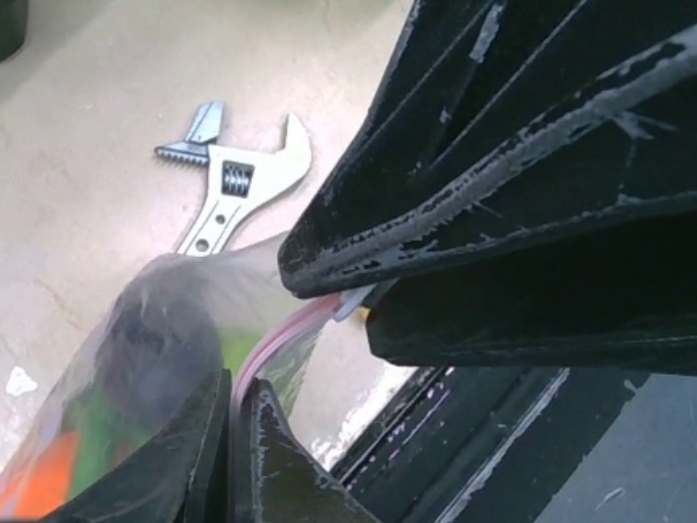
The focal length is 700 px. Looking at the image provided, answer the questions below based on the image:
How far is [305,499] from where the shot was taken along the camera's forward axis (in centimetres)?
8.2

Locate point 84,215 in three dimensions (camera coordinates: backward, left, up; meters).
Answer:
(-0.425, 0.167, 0.029)

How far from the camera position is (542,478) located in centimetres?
47.8

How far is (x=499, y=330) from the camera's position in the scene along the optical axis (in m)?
0.107

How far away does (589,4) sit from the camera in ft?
0.282

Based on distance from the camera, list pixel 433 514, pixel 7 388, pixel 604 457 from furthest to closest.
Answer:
pixel 604 457
pixel 433 514
pixel 7 388

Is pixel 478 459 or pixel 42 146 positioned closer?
pixel 42 146

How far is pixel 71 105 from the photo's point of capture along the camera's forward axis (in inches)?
17.00

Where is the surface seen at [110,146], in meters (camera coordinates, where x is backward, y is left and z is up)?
(-0.435, 0.154, 0.074)

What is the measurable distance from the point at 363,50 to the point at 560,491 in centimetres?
33.0

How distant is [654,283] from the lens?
0.092 m

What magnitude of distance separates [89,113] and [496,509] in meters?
0.370

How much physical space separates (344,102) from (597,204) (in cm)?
42.4

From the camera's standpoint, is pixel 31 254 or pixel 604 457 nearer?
pixel 31 254

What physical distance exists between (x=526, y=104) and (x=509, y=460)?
422 mm

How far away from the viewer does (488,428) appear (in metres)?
0.476

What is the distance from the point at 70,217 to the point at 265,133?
0.139 meters

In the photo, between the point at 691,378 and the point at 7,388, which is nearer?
the point at 7,388

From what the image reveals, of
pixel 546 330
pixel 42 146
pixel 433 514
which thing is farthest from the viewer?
pixel 433 514

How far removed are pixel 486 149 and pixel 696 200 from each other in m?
0.029

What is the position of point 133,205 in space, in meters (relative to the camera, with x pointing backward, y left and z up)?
(-0.434, 0.138, 0.036)

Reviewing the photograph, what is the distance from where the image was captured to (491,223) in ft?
0.283

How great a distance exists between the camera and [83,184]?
0.427 meters
